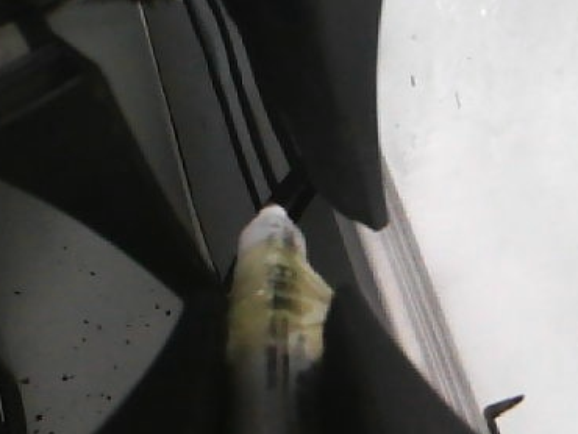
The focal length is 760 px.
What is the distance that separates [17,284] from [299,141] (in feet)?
3.635

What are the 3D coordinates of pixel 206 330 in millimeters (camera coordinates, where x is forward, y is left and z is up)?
(101, 11, -15)

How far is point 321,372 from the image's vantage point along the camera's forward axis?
0.348ft

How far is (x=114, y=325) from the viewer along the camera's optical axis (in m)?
1.191

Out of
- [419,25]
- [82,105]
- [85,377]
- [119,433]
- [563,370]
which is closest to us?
[119,433]

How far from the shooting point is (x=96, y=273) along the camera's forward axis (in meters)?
1.213

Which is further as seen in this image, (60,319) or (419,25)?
(60,319)

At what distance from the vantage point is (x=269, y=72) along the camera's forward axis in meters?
0.159

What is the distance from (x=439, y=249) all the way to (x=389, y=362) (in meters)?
0.181

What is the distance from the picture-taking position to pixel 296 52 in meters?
0.144

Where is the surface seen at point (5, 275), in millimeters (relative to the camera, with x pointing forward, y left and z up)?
(1188, 435, -88)

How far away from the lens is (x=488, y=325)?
0.850 feet

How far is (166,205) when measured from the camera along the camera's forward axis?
0.134 m

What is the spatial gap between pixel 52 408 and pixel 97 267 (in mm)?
216

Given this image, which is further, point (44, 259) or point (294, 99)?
point (44, 259)

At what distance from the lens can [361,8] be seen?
13.5cm

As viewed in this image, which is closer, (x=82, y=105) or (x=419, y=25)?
(x=82, y=105)

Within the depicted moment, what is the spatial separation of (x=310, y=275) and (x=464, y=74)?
6.02 inches

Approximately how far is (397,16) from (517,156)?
0.072m

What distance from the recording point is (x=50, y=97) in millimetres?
110

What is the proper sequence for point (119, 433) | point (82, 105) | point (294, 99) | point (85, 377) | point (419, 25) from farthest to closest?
point (85, 377)
point (419, 25)
point (294, 99)
point (82, 105)
point (119, 433)

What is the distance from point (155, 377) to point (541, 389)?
0.189 meters

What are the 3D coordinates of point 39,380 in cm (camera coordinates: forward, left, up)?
(113.5, 36.0, -23.3)
